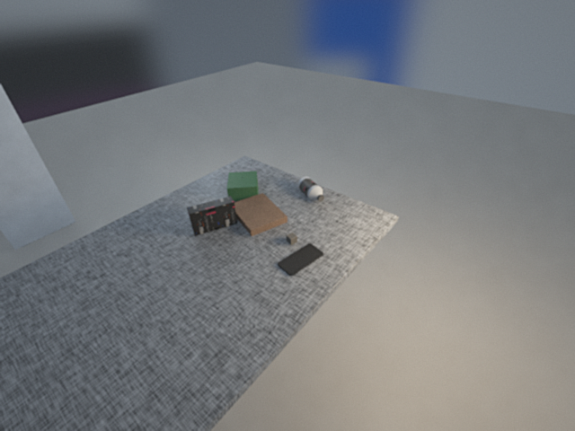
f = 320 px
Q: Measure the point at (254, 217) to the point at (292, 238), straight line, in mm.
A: 195
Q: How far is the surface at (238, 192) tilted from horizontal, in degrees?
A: 89
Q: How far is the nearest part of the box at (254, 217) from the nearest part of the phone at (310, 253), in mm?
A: 156
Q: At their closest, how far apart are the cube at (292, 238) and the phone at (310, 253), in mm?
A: 37
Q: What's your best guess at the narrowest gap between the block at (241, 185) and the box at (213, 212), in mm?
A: 119
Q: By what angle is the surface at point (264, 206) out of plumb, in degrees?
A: 90
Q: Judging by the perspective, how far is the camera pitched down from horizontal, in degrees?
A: 37
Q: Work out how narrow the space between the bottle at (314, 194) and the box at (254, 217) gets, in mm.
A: 150
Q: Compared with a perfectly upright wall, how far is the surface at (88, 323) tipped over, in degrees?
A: 90
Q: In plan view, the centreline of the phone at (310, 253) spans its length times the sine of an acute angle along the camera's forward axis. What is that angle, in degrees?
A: 40
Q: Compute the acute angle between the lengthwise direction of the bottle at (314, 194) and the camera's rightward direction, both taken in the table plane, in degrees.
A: 61
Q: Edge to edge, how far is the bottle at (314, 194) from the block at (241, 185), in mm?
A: 180
